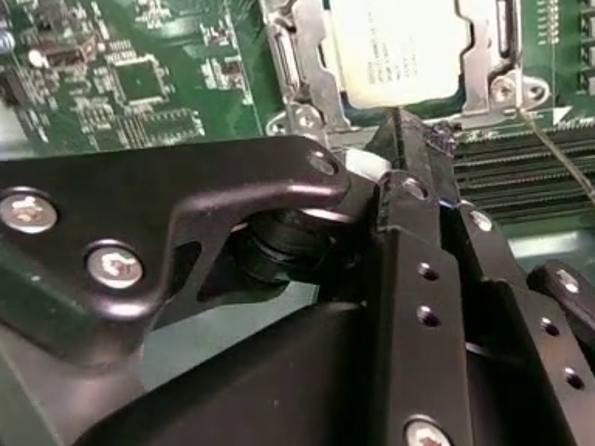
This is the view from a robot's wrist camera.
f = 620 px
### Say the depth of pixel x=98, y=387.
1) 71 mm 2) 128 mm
1) 71 mm

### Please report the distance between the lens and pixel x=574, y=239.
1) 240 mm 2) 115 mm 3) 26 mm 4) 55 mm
1) 240 mm

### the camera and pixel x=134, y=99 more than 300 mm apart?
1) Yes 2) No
2) No

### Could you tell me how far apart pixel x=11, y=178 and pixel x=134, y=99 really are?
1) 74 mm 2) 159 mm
2) 159 mm

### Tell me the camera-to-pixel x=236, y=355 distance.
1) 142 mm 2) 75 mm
2) 75 mm

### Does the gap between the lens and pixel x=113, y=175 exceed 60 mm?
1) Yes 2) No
1) Yes

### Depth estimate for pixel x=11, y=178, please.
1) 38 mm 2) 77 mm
2) 77 mm

